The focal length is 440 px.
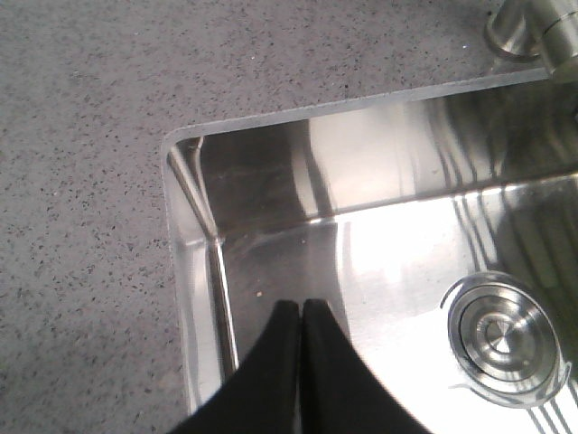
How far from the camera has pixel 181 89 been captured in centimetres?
33.9

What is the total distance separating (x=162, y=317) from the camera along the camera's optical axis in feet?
0.890

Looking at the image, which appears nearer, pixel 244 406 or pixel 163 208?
pixel 244 406

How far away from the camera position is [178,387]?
0.842ft

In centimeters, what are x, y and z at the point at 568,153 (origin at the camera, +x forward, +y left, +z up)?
(49.1, -31.8, 5.2)

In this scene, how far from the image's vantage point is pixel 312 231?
502 mm

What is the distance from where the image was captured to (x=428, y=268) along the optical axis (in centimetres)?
48.9

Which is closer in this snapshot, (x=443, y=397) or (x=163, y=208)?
(x=163, y=208)

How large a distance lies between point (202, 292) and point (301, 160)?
17.5cm

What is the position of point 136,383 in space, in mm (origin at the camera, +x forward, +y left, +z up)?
(256, 80, -104)

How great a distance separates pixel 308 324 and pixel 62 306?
22.3 centimetres

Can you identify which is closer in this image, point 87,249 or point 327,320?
point 327,320

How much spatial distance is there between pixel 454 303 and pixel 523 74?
0.242 m

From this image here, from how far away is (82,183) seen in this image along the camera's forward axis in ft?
1.004

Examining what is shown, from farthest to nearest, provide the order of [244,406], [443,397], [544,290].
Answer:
[544,290]
[443,397]
[244,406]

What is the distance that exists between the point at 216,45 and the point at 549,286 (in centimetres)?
42.4

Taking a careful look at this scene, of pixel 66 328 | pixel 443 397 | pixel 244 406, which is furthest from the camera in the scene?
pixel 443 397

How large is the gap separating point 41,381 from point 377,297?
1.067ft

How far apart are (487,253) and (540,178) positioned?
0.117 metres

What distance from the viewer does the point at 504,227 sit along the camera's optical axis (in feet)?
1.671

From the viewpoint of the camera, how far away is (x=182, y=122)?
1.075 ft

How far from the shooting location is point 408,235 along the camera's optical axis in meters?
0.503

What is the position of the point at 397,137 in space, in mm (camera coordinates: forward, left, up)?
(393, -106, 55)
